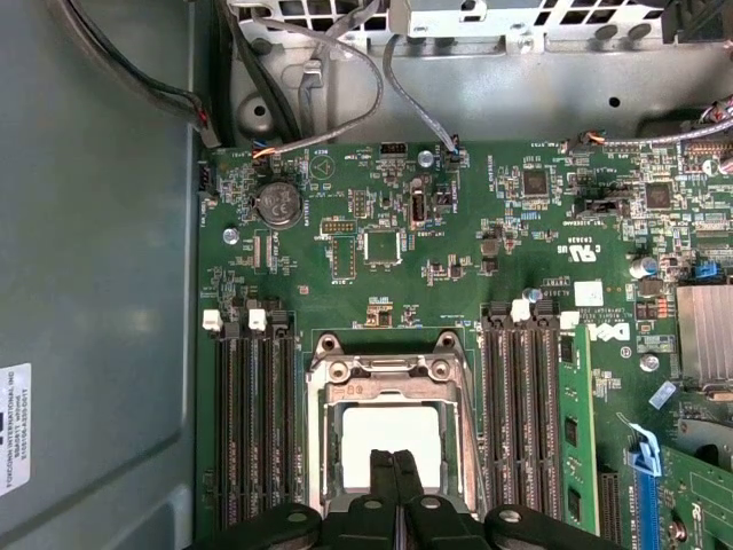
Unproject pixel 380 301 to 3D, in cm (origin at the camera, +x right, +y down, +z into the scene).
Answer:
(0.6, 1.0, 21.4)

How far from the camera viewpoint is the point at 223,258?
0.715 ft

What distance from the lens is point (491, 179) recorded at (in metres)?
0.217

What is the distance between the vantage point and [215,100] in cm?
23.5

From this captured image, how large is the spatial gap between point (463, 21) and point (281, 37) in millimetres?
127

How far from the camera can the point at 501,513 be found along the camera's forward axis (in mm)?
99

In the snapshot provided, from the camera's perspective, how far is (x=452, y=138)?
200 millimetres

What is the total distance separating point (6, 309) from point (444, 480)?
176 millimetres

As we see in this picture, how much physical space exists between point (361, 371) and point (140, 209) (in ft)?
0.374

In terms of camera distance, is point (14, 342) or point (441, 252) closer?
point (14, 342)

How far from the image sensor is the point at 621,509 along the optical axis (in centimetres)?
20.1

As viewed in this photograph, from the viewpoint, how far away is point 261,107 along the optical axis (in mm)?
240

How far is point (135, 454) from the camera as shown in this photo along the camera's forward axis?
0.164m

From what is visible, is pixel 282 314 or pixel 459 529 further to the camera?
pixel 282 314

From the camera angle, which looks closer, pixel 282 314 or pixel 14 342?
pixel 14 342

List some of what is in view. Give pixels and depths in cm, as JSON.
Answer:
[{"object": "cpu cover", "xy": [389, 372], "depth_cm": 20.6}, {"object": "green motherboard", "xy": [458, 265], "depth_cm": 21.4}]

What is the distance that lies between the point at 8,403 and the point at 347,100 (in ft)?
0.644

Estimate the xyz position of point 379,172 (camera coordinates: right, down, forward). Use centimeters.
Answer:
(0.6, -5.2, 21.9)
